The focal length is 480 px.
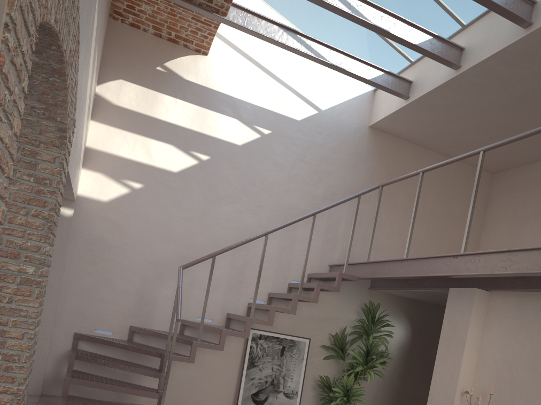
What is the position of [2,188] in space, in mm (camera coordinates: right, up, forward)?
(-903, 39, 1738)

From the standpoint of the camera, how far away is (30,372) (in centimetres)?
359

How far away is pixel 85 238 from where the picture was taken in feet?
18.9

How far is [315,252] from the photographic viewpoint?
6.73 m

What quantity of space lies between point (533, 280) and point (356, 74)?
317cm

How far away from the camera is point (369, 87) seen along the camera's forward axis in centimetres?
738

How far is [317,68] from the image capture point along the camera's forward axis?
7140 mm

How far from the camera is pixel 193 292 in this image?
6073mm

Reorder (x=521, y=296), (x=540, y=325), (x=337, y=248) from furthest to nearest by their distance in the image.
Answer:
(x=337, y=248) → (x=521, y=296) → (x=540, y=325)

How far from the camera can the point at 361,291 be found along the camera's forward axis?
6.88 m

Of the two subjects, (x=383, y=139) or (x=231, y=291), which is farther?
(x=383, y=139)

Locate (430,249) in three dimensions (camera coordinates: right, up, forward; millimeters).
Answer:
(2430, -701, 7380)

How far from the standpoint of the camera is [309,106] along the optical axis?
276 inches

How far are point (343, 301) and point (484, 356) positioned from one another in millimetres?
2463

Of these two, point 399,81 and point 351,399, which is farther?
point 399,81

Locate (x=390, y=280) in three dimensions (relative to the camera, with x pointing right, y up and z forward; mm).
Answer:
(1627, -1028, 6494)

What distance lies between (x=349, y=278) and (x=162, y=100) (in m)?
3.09

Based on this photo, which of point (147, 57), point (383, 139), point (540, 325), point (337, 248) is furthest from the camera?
point (383, 139)

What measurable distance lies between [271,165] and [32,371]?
384 centimetres

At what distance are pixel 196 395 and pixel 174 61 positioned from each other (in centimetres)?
409

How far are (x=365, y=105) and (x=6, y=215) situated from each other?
517 centimetres

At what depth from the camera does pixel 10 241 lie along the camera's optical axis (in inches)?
135

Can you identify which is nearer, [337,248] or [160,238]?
[160,238]
